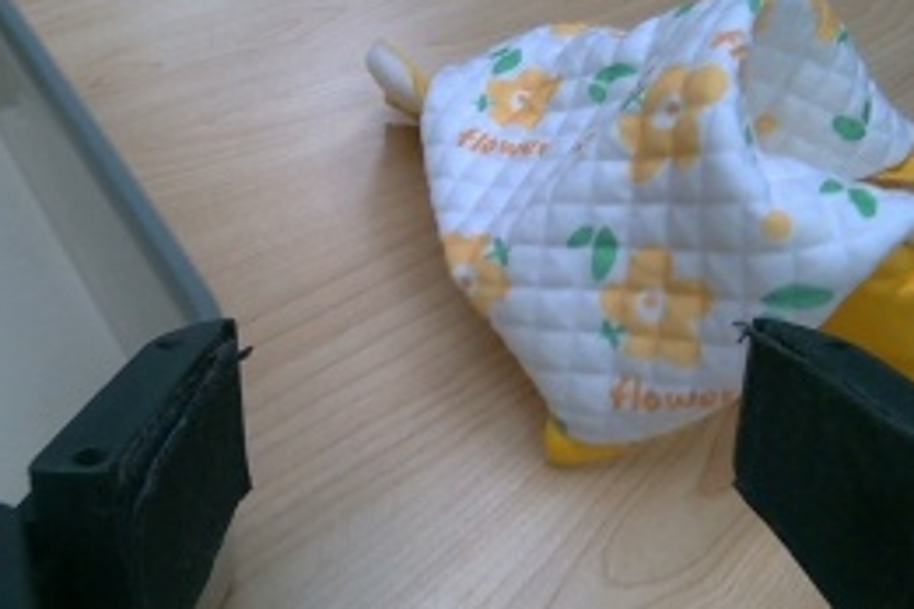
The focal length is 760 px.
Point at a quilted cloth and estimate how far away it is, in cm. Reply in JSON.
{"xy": [653, 159], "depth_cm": 19.1}
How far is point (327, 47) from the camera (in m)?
0.355
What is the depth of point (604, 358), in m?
0.201
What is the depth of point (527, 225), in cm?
21.1
